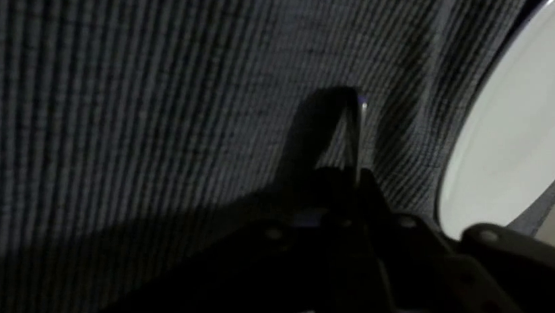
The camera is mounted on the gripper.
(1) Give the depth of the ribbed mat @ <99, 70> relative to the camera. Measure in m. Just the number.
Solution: 0.101
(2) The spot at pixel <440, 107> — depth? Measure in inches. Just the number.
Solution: 6.9
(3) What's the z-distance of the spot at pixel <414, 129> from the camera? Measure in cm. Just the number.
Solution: 17.1
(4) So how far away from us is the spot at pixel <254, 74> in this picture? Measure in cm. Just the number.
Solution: 12.6
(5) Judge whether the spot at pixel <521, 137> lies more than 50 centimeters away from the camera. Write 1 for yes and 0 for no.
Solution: 0
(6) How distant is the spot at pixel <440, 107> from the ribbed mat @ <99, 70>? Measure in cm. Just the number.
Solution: 12.0
